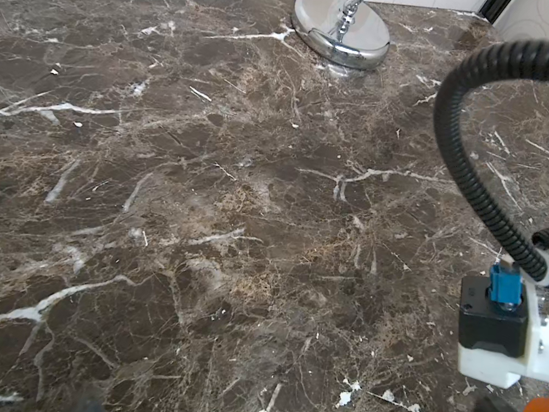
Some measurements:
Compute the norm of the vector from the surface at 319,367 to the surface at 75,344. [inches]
6.4 inches

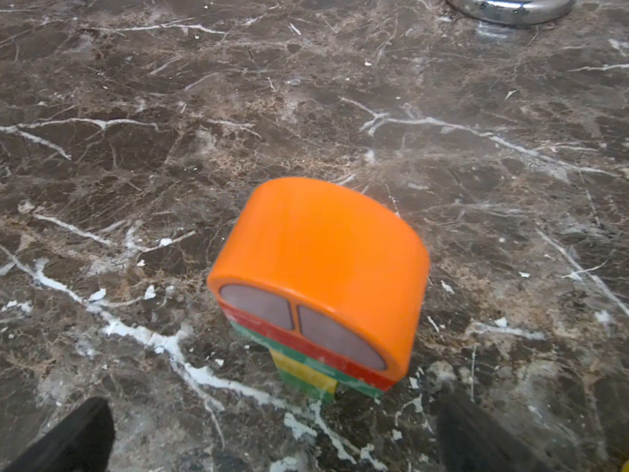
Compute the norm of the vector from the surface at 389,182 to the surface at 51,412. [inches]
11.0 inches

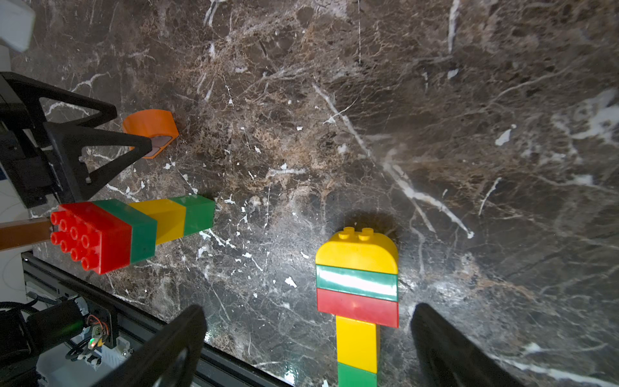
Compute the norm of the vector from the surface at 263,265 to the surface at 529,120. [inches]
9.8 inches

